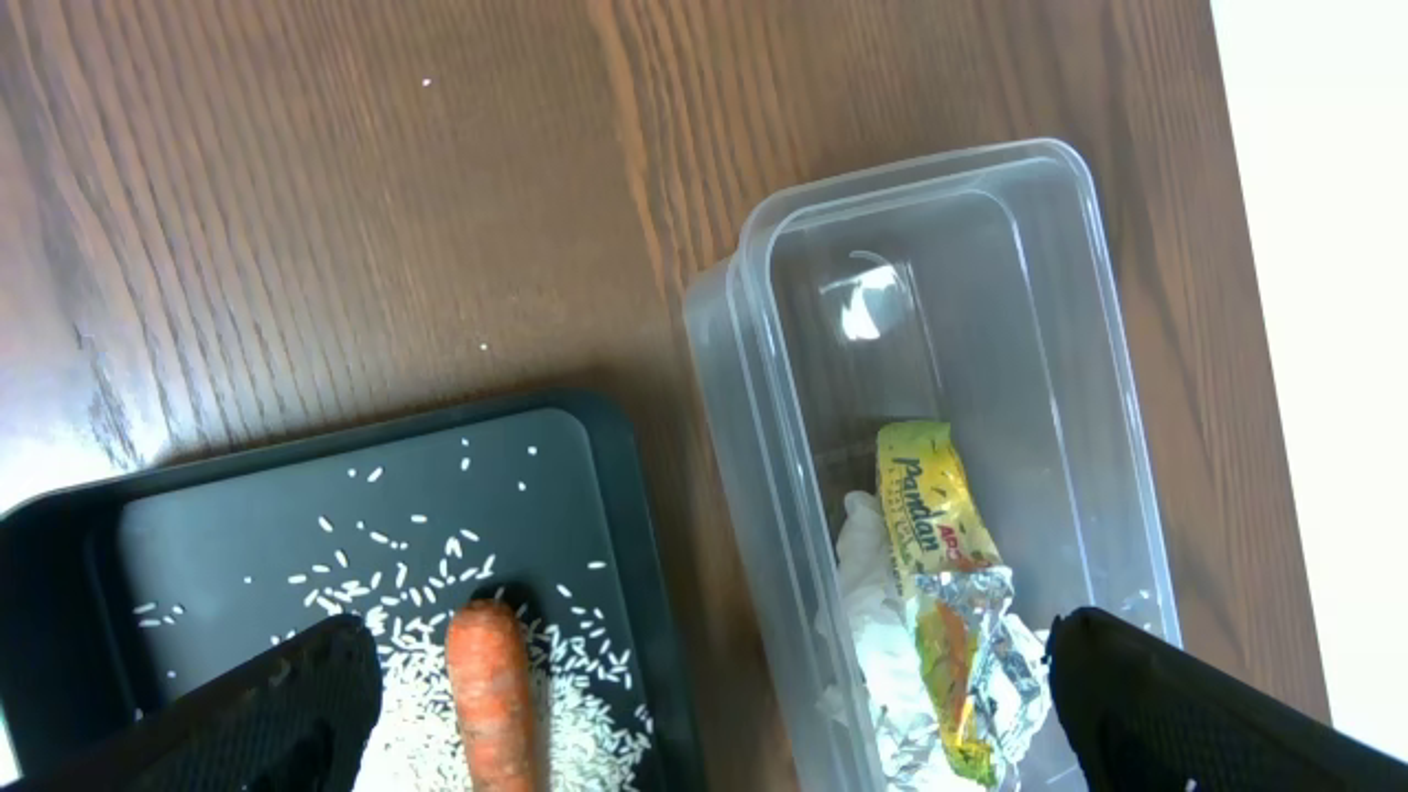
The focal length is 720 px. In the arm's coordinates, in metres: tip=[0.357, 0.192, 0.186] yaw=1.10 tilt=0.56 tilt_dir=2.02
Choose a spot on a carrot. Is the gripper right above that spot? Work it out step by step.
Carrot: pixel (487, 658)
Spot straight below the gripper: (525, 475)
Gap right in the picture ≈ -0.016 m
Gap up in the picture ≈ -0.061 m
Picture right, in the arm's axes = (cos(yaw), sin(yaw)) = (cos(1.10), sin(1.10)) = (0.454, 0.891)
Picture up, in the arm's axes = (-sin(yaw), cos(yaw)) = (-0.891, 0.454)
Move = gap right · picture right + gap up · picture up = -0.016 · (0.454, 0.891) + (-0.061) · (-0.891, 0.454) = (0.047, -0.042) m
New position = tip + move = (0.357, 0.192) + (0.047, -0.042) = (0.404, 0.150) m
Distance to move = √(0.047² + (-0.042)²) = 0.063 m
Lined up (within 0.02 m)? 0.063 ≥ 0.02, so no
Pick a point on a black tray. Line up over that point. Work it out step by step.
Black tray: pixel (159, 537)
Spot straight below the gripper: (525, 475)
Gap right in the picture ≈ -0.121 m
Gap up in the picture ≈ -0.018 m
Picture right, in the arm's axes = (cos(yaw), sin(yaw)) = (cos(1.10), sin(1.10)) = (0.454, 0.891)
Picture up, in the arm's axes = (-sin(yaw), cos(yaw)) = (-0.891, 0.454)
Move = gap right · picture right + gap up · picture up = -0.121 · (0.454, 0.891) + (-0.018) · (-0.891, 0.454) = (-0.039, -0.116) m
New position = tip + move = (0.357, 0.192) + (-0.039, -0.116) = (0.318, 0.076) m
Distance to move = √((-0.039)² + (-0.116)²) = 0.122 m
Already lined up (within 0.02 m)? 0.122 ≥ 0.02, so no
